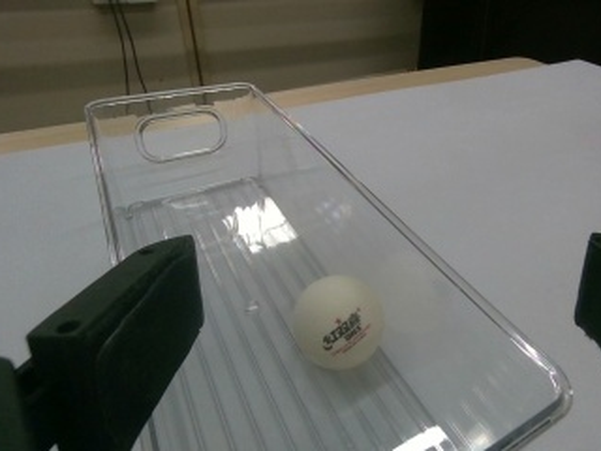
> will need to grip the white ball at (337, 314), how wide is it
3.8 cm
